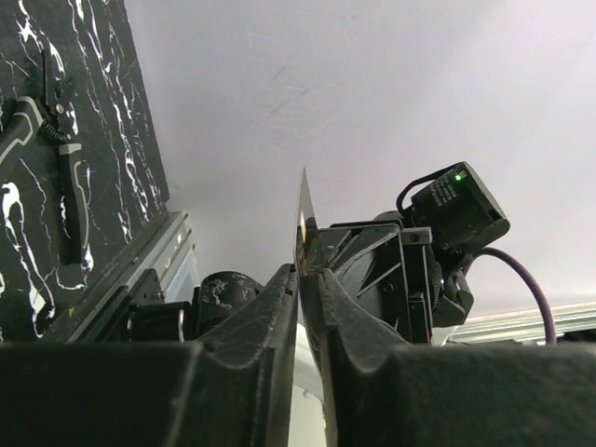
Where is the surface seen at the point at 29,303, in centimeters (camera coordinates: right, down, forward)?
(-19.0, 5.6, 28.8)

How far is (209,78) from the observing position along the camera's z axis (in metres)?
0.596

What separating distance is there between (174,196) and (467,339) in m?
0.599

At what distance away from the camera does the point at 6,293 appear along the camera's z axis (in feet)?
0.879

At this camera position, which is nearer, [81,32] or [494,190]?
[81,32]

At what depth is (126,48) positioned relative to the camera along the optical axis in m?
0.524

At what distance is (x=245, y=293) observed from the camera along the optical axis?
41.5 centimetres

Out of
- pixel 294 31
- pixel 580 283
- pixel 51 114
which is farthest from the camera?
pixel 580 283

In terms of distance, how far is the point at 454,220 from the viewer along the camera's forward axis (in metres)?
0.319

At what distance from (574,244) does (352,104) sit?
19.41 inches

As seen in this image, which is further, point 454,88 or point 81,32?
point 454,88

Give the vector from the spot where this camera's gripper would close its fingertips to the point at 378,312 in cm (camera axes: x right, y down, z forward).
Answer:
(4.8, 3.7, 10.2)

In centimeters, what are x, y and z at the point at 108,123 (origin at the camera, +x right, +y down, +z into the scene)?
(-20.7, -11.0, 44.8)

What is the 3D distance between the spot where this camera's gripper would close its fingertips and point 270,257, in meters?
0.577

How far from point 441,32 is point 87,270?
0.555m

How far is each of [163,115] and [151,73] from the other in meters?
0.061

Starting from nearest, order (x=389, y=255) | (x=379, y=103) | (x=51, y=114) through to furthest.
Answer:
(x=389, y=255) → (x=51, y=114) → (x=379, y=103)

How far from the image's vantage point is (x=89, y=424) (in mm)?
30

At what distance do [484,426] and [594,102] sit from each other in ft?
2.525

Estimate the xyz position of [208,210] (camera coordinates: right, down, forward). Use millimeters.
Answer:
(-150, -21, 682)

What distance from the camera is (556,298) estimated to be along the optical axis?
30.28 inches

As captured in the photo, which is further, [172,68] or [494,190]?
[494,190]

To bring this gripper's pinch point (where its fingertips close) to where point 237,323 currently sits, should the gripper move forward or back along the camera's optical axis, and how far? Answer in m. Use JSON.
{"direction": "back", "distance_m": 0.058}

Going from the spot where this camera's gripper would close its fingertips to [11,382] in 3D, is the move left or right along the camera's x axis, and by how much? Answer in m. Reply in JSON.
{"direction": "left", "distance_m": 0.026}

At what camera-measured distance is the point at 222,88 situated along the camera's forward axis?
60.2 cm

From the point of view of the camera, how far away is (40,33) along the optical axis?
1.120ft

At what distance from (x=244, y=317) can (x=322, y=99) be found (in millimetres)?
561
